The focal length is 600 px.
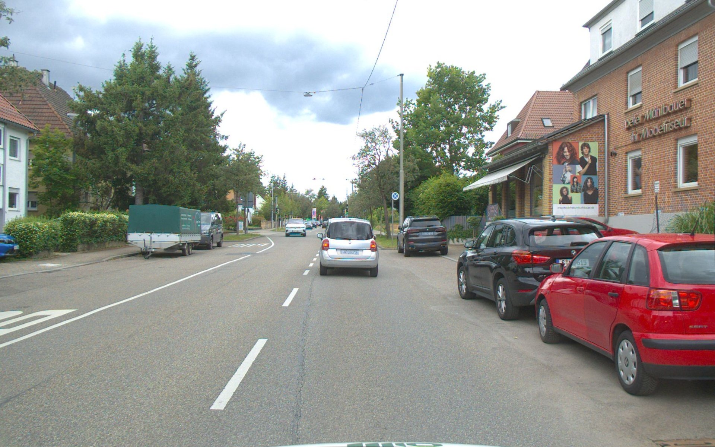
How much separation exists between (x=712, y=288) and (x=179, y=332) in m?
6.35

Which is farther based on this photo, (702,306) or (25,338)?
(25,338)

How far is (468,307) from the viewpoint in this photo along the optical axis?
427 inches

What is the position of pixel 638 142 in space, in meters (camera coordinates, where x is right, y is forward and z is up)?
(10.67, 23.29, 2.84)

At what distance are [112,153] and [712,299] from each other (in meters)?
39.2

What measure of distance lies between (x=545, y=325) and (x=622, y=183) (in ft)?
60.7

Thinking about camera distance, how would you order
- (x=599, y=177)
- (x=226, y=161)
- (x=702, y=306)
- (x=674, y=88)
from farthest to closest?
(x=226, y=161)
(x=599, y=177)
(x=674, y=88)
(x=702, y=306)

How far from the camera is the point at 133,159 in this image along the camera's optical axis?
150 ft

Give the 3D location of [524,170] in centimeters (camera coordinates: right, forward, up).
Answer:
(807, 3015, 234)

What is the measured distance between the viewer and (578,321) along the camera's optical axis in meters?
7.07

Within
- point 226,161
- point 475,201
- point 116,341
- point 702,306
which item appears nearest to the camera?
point 702,306

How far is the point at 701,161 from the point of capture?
1930 centimetres

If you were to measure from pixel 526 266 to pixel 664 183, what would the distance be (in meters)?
14.8

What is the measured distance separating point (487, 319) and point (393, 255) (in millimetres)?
17509

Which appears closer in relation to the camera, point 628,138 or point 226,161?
point 628,138

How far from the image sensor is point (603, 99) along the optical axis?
26.4m

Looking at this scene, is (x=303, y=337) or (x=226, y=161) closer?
(x=303, y=337)

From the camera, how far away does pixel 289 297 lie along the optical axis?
1183 centimetres

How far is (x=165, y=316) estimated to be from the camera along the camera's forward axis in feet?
31.0

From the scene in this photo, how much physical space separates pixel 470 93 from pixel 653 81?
25.5m

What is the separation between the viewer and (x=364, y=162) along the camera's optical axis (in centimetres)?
4093

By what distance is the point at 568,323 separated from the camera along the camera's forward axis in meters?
7.35

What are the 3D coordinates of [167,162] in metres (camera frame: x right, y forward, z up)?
(-13.55, 41.49, 3.73)
